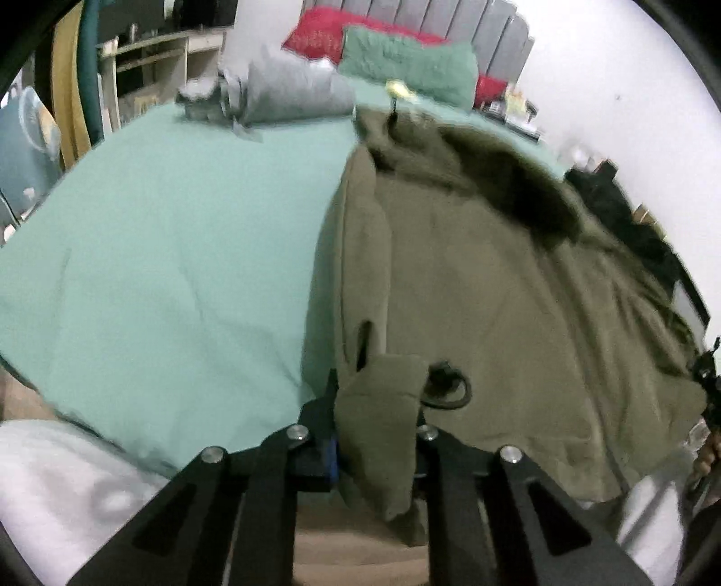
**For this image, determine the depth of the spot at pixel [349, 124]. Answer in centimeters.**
45.9

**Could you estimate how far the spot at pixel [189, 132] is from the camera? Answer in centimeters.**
35.2

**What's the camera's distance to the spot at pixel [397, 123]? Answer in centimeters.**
38.4

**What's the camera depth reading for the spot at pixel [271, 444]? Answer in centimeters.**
7.3

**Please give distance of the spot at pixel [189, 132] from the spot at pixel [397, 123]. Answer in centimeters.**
36.8

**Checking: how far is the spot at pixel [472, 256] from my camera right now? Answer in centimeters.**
27.6

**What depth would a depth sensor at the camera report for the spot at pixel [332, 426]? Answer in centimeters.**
8.7

